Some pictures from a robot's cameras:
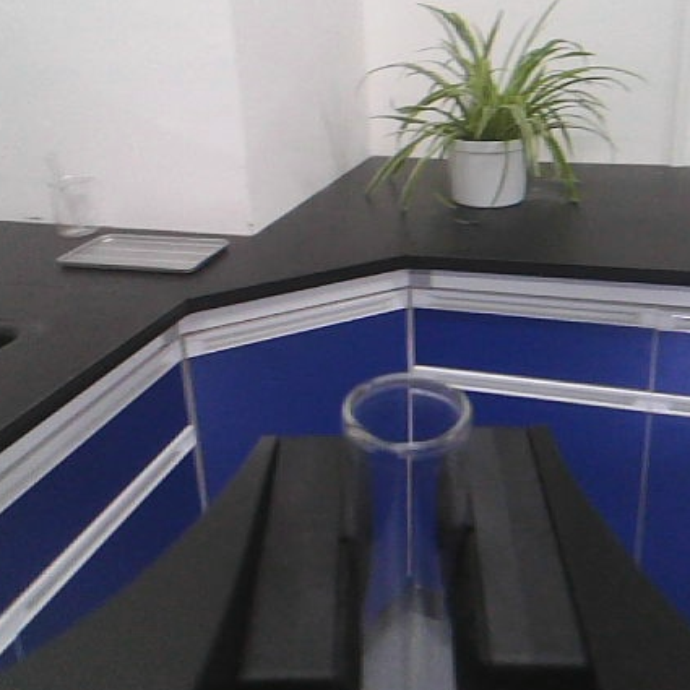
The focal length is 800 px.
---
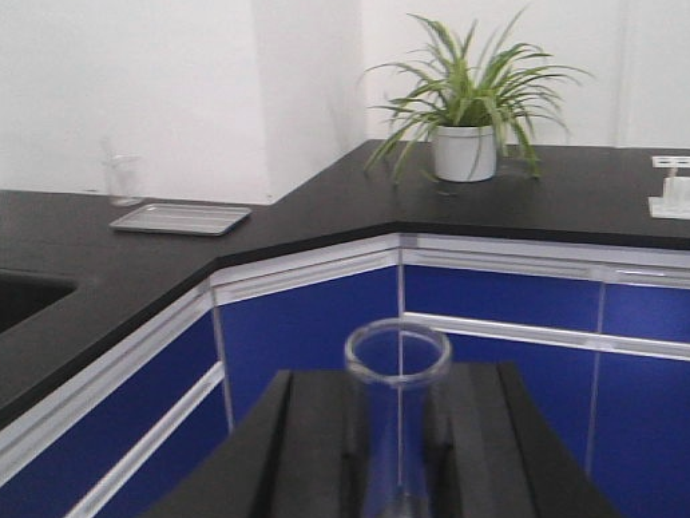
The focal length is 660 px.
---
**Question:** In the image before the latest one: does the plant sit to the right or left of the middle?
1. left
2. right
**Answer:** 2

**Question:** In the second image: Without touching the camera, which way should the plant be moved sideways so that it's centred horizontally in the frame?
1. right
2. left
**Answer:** 2

